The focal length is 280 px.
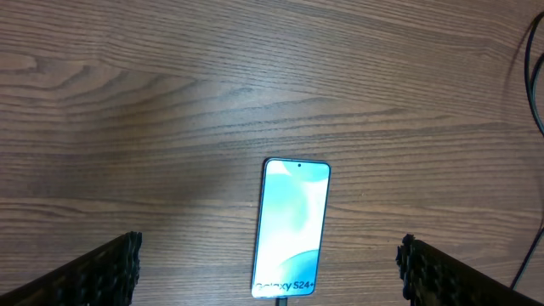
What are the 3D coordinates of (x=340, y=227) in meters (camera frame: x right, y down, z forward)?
(0.081, 0.088, 0.330)

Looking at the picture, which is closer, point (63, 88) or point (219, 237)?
point (63, 88)

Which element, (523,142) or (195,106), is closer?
(195,106)

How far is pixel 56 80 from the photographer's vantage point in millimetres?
237

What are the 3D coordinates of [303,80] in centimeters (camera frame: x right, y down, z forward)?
(3.2, -7.8, 29.3)

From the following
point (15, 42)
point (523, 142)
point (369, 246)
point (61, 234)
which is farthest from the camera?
point (523, 142)

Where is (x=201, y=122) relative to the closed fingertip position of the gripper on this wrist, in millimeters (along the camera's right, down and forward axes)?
(-69, -64, 178)

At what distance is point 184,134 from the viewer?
10.64 inches

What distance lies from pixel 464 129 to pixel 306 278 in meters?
0.28

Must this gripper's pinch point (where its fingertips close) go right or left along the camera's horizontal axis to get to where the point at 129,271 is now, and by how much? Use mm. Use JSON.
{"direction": "left", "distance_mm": 45}

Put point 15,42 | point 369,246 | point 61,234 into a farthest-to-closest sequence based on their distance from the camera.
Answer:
point 369,246 > point 61,234 > point 15,42

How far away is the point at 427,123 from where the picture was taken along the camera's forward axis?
34.1 cm

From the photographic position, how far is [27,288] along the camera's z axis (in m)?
0.06

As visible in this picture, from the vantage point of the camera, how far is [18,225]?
0.803 ft

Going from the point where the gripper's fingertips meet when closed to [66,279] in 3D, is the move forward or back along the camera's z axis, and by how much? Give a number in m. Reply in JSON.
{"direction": "back", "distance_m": 0.033}

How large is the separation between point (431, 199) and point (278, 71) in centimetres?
25.9

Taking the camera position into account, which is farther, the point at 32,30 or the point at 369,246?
the point at 369,246

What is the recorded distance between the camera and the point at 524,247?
0.42 metres

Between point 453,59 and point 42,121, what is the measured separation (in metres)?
0.45

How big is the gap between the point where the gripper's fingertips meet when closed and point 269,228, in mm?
209

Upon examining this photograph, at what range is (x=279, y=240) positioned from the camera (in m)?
0.30

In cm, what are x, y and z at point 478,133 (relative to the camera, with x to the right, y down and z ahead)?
(27.4, -2.6, 36.4)

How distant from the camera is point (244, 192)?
29.4 centimetres

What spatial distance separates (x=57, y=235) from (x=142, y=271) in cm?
8.4

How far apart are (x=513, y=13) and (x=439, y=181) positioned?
235 mm

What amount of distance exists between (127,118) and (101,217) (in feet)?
0.32

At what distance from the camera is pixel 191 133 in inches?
10.70
